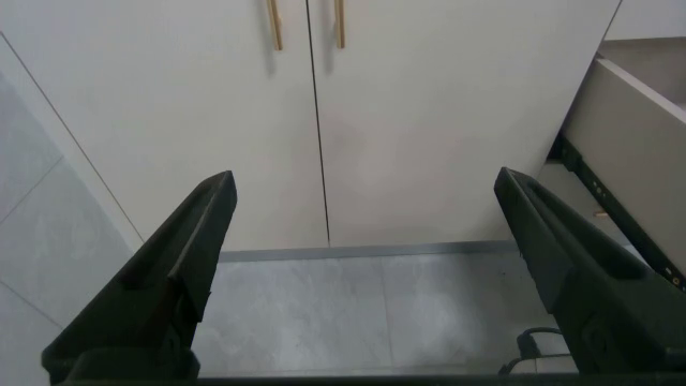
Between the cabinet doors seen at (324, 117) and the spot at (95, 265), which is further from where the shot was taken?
The spot at (95, 265) is farther.

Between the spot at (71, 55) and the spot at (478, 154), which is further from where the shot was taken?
The spot at (478, 154) is farther.

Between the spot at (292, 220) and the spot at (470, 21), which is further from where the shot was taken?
The spot at (292, 220) is farther.

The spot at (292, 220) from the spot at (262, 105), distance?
Roughly 256 millimetres in a straight line.

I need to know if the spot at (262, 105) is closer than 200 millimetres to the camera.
No

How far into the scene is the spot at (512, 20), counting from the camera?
It's roughly 453 millimetres from the lens.

